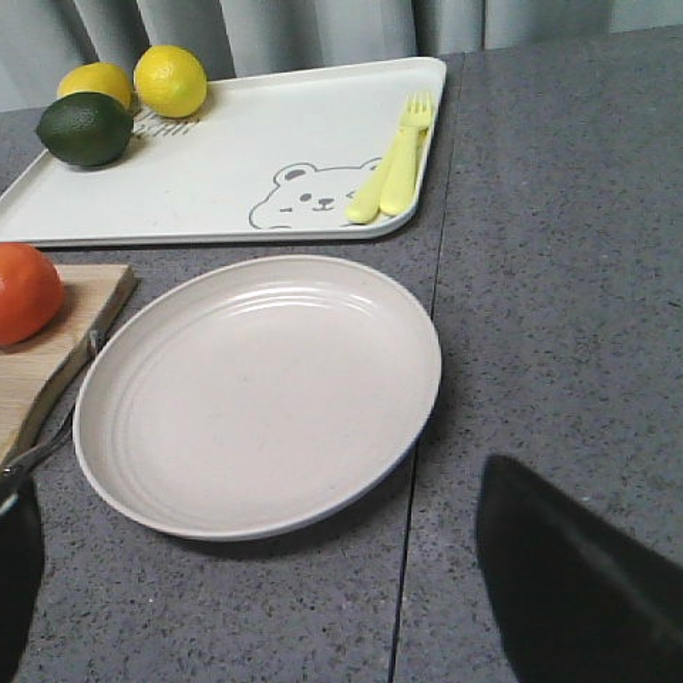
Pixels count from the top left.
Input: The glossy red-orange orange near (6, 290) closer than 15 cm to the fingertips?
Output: Nope
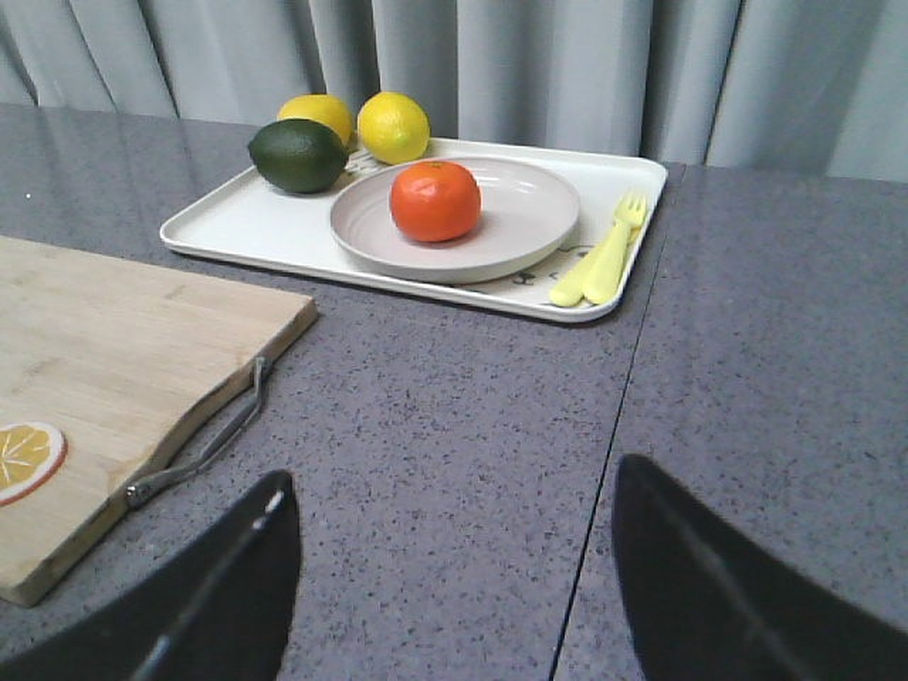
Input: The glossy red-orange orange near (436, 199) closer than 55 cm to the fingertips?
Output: Yep
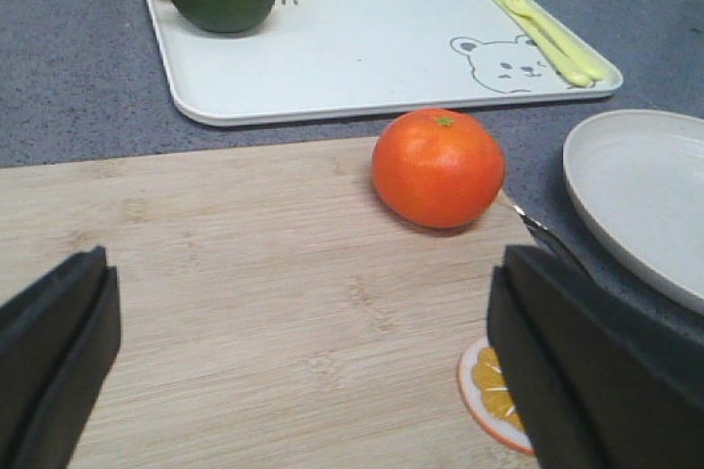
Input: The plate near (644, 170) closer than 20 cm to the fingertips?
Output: Nope
